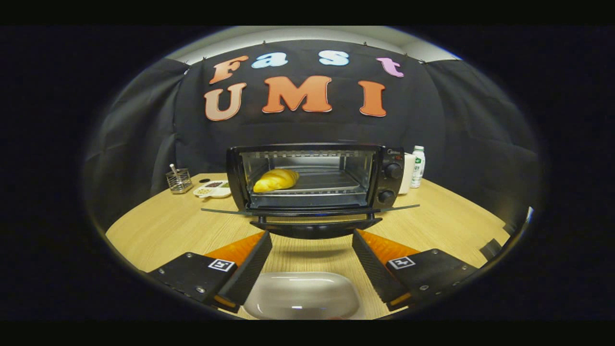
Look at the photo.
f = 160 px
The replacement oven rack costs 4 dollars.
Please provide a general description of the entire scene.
A wide-angle view shows a black toaster oven on a light wooden table, with a yellowish bread-like item inside it and a shallow pale dish in front. Two dark gripper fingers with orange parts and square markers extend from the lower edges of the view. Dark fabric hangs behind the table, bearing large colourful letters that read "Fast UMI".
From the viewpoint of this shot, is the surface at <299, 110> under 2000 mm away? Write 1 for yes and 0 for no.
1
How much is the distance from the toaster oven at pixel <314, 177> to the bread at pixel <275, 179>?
145 mm
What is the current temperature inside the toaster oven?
The photo cannot show that.
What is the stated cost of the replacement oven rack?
4 dollars.
